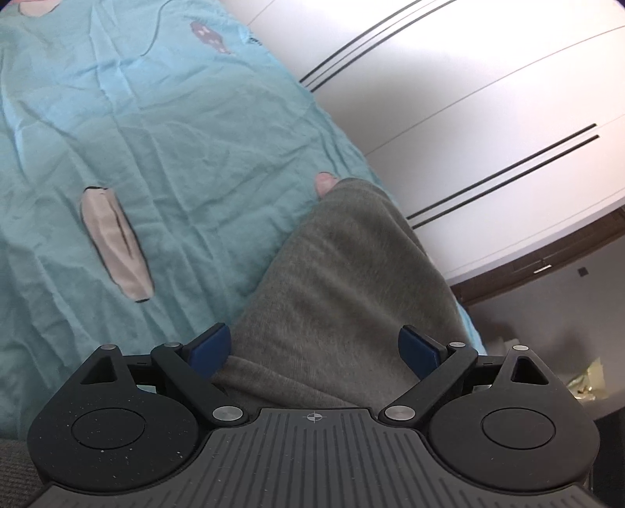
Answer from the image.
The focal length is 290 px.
Query: Judging by depth only, is point 232,96 nearer to the viewer than point 419,391?
Result: no
Query: Compare the depth of point 312,151 and point 341,122; which is closer to the camera?
Result: point 312,151
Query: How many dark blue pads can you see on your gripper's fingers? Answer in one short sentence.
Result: I can see two dark blue pads.
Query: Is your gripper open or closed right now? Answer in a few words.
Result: It is open.
Query: How far away does the light blue bedsheet at 156,137 sit from the point where this was shot? In centimetres, please.
Result: 20.1
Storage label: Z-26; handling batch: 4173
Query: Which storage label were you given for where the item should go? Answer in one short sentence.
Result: The storage label is Z-26.
Query: From the camera's point of view, which is nearer: point 77,233 or point 153,435?
Result: point 153,435
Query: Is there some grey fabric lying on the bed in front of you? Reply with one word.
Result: Yes
